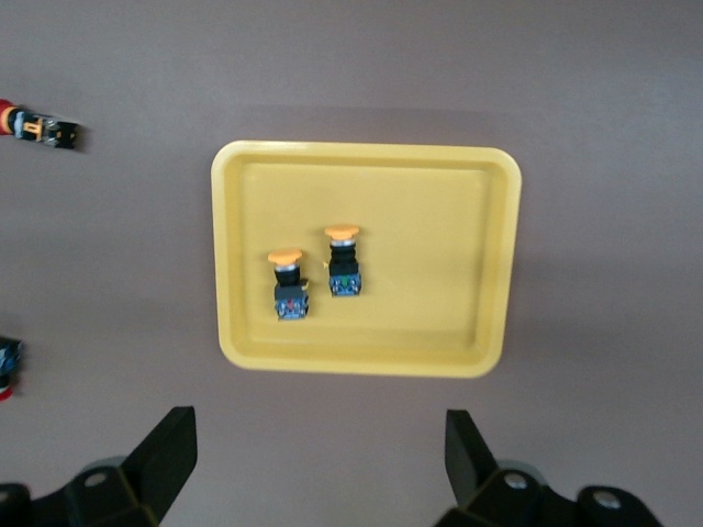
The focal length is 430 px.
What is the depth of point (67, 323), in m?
0.54
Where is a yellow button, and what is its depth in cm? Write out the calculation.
Location: (283, 257)
Endpoints: (268, 259), (301, 255)
Apparent size = √((301 − 268)² + (259 − 255)²) = 33 px
True size ≈ 3.7 cm
Depth = focal length × true size / apparent size = 430 × 3.7 / 33 = 48.2 cm
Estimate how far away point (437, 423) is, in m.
0.56
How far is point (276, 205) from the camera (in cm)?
49.9
